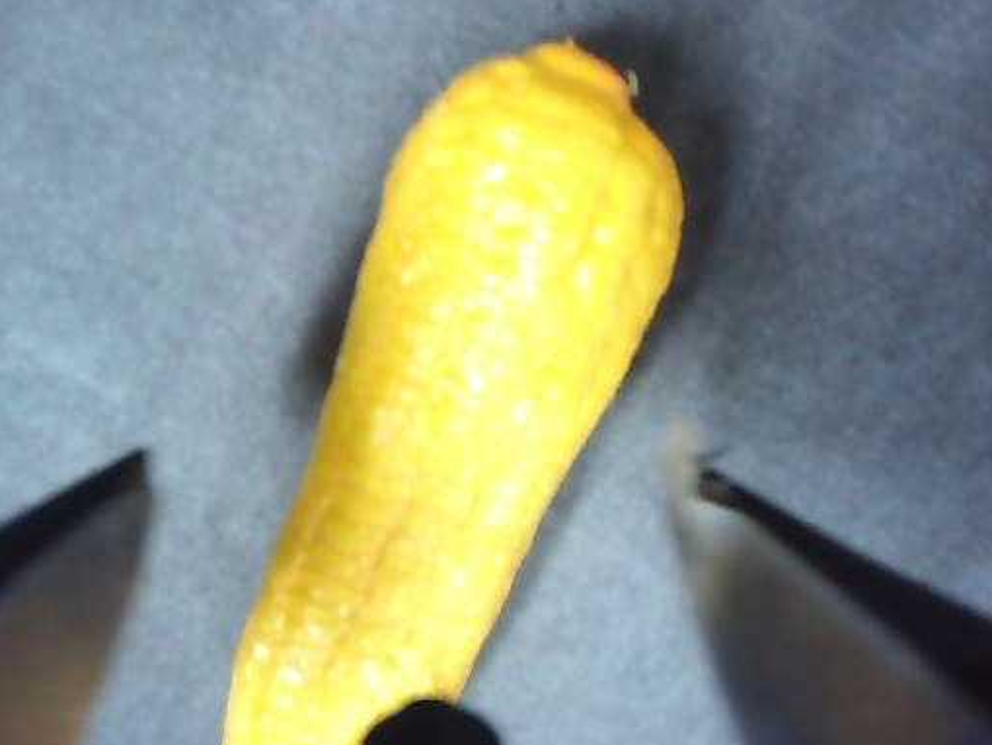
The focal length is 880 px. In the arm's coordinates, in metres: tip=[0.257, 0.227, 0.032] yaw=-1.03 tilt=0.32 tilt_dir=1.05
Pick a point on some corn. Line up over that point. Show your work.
Corn: pixel (460, 426)
Spot straight below the gripper: (416, 473)
Offset right in the image ≈ 0.009 m
Offset up in the image ≈ 0.012 m
Image right, in the arm's axes = (cos(yaw), sin(yaw)) = (cos(-1.03), sin(-1.03)) = (0.515, -0.857)
Image up, in the arm's axes = (-sin(yaw), cos(yaw)) = (0.857, 0.515)
Move = offset right × image right + offset up × image up = 0.009 × (0.515, -0.857) + 0.012 × (0.857, 0.515) = (0.015, -0.002) m
Target = tip + move = (0.257, 0.227) + (0.015, -0.002) = (0.272, 0.225) m
Length of the move = √(0.015² + (-0.002)²) = 0.015 m
Lined up before moving (within 0.02 m)? 0.015 < 0.02, so yes
